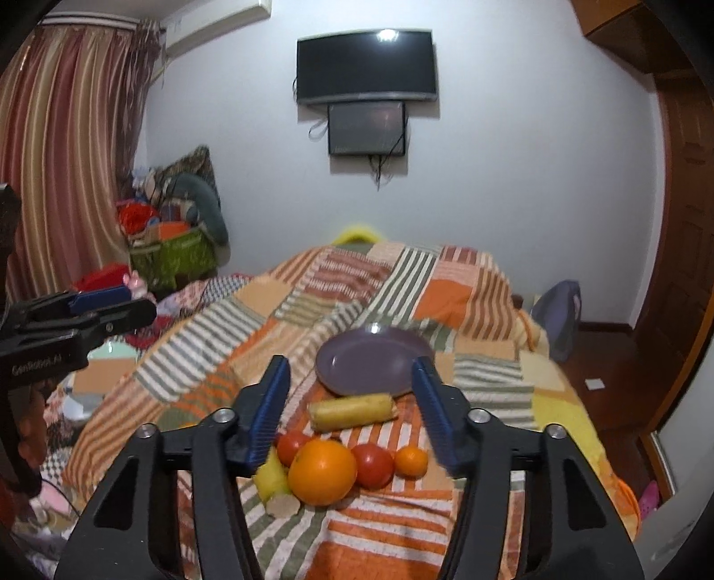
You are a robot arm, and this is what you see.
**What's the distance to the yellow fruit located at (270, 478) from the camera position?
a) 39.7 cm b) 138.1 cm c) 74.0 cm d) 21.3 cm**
d

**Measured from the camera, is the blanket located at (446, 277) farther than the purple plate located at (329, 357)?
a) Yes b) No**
a

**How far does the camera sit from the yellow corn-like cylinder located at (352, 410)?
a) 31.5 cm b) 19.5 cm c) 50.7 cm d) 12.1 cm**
a

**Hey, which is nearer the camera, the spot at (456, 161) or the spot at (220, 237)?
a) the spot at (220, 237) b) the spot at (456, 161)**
b

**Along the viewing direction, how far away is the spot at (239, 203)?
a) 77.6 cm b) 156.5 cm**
b

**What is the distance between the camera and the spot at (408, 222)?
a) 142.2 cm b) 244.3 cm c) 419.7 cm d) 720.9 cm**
a

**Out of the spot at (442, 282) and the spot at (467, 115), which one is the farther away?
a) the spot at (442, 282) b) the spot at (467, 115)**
b

